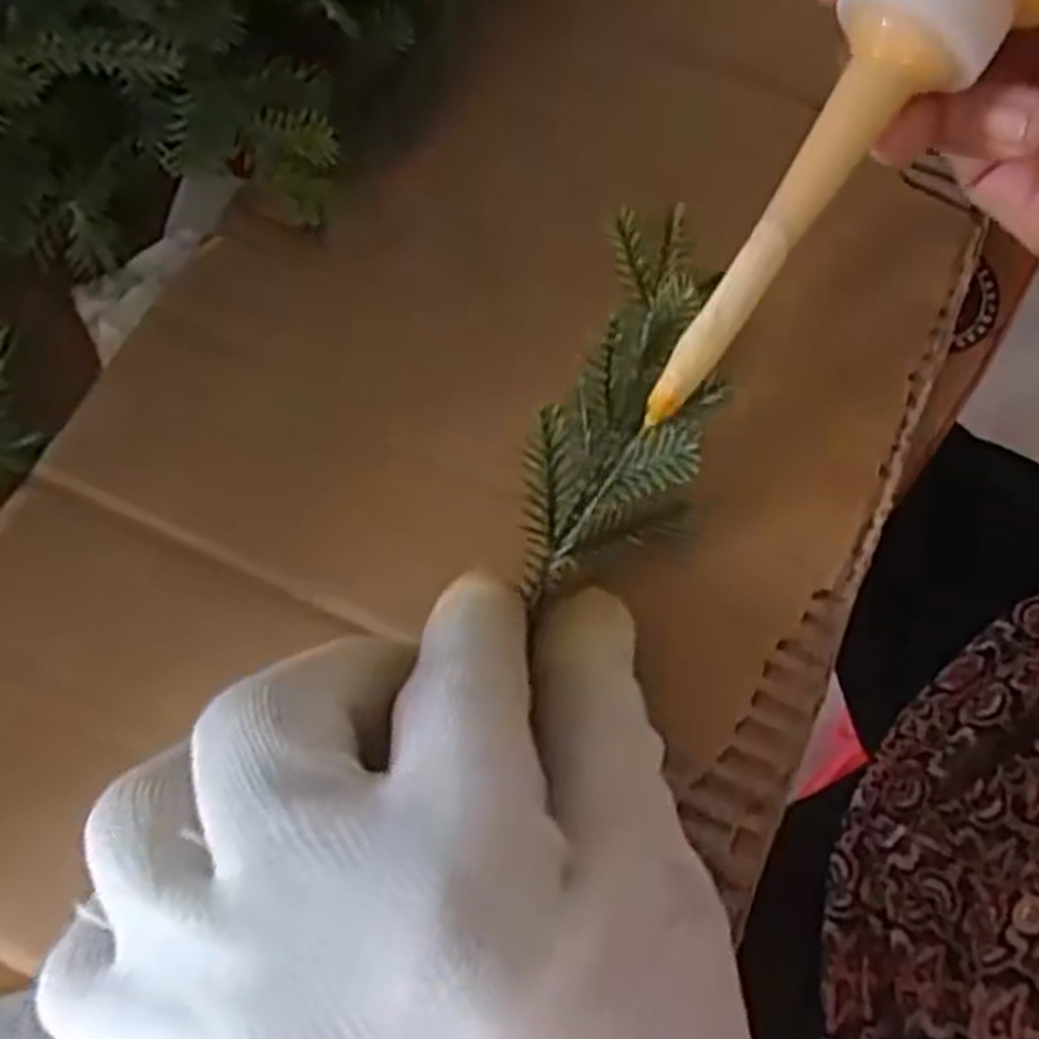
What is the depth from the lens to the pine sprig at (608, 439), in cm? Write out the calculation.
Edges: (677, 209), (544, 606)
True size across the view ≈ 8.4 cm
Size in the image = √((677 - 544)² + (606 - 209)²) = 419 px
Focal length ≈ 1050 px
Distance from the camera = focal length · true size / size in the image = 1050 · 8.4 / 419 = 21.1 cm
